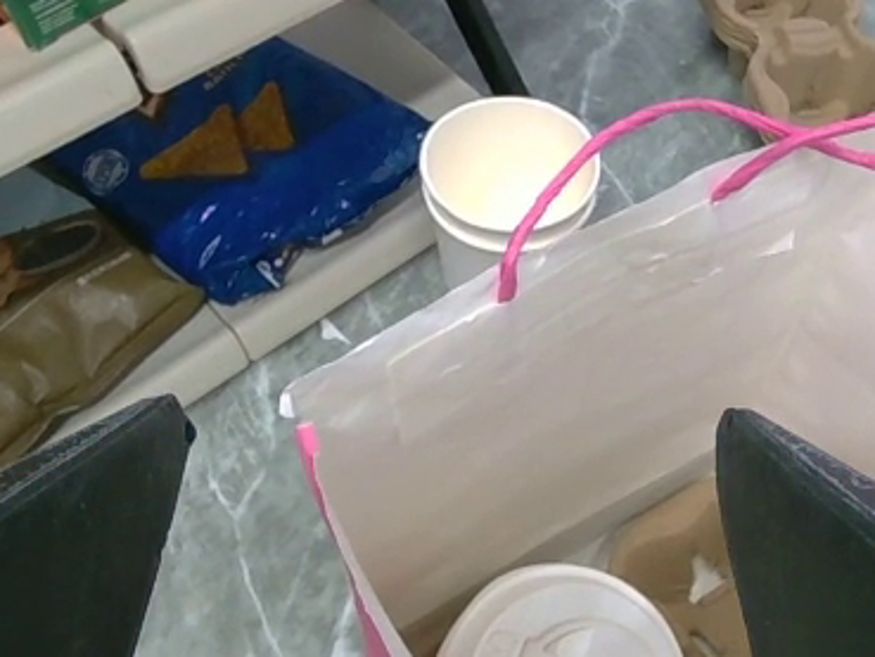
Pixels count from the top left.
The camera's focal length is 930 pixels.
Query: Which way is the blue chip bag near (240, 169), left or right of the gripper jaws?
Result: Left
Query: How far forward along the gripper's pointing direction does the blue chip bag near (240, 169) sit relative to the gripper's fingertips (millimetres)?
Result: About 323 millimetres
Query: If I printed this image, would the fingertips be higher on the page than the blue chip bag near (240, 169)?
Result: No
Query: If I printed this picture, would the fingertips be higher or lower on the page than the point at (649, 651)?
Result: Higher
